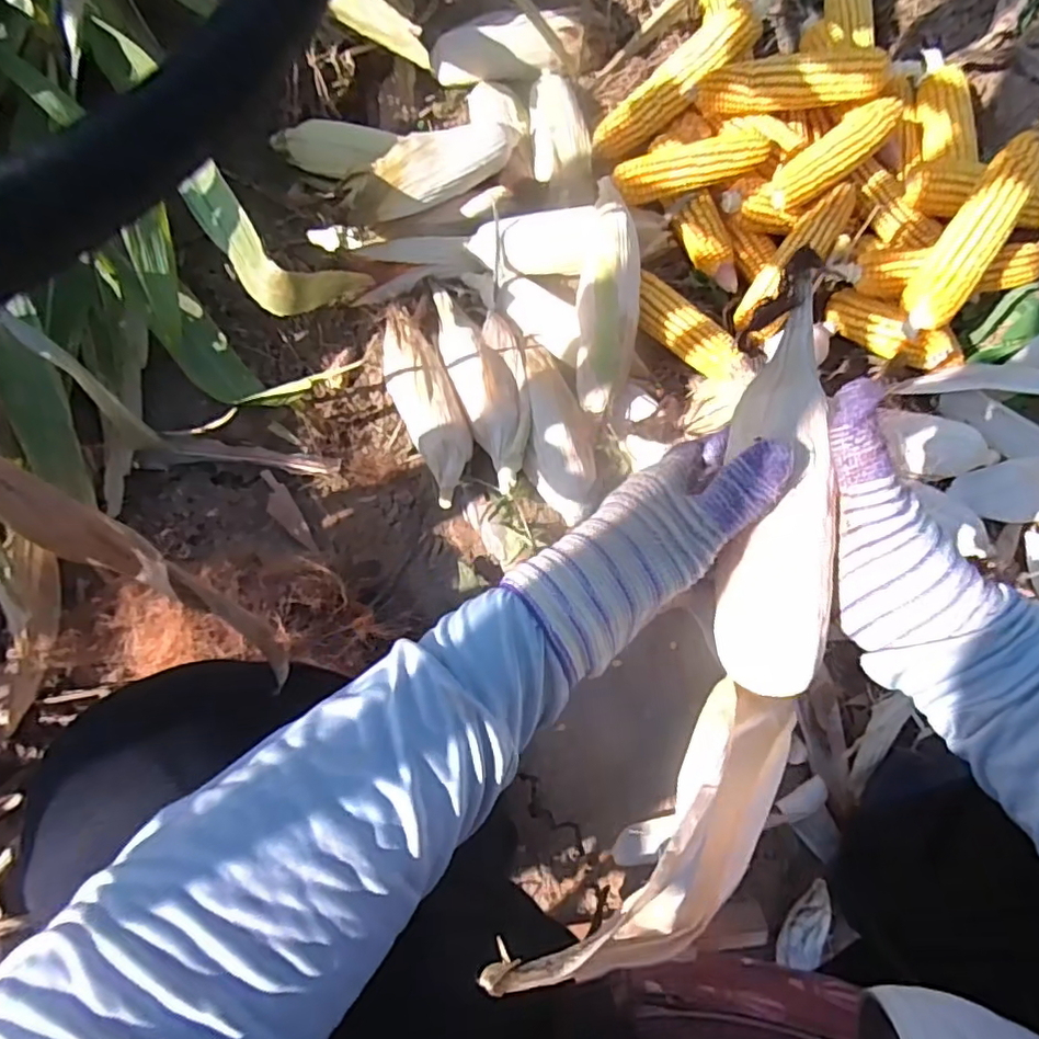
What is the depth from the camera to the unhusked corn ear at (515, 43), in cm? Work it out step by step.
Opposite edges: (429, 53), (582, 39)
True size across the line of sight ~ 19.1 cm
Size in the image = sqrt((582 - 429)**2 + (53 - 39)**2) = 154 px
Focal length ~ 660 px
Depth = focal length * true size / size in the image = 660 * 19.1 / 154 = 81.9 cm
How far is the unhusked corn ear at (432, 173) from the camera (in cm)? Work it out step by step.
Opposite edges: (348, 206), (517, 132)
True size across the line of sight ~ 20.9 cm
Size in the image = sqrt((517 - 348)**2 + (206 - 132)**2) = 184 px
Depth = focal length * true size / size in the image = 660 * 20.9 / 184 = 75.0 cm
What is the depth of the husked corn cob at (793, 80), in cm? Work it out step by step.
Opposite edges: (696, 92), (892, 72)
True size across the line of sight ~ 21.5 cm
Size in the image = sqrt((892 - 696)**2 + (92 - 72)**2) = 197 px
Depth = focal length * true size / size in the image = 660 * 21.5 / 197 = 72.0 cm
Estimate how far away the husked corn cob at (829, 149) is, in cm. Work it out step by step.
Opposite edges: (773, 205), (902, 99)
True size across the line of sight ~ 17.5 cm
Size in the image = sqrt((902 - 773)**2 + (205 - 99)**2) = 167 px
Depth = focal length * true size / size in the image = 660 * 17.5 / 167 = 69.2 cm
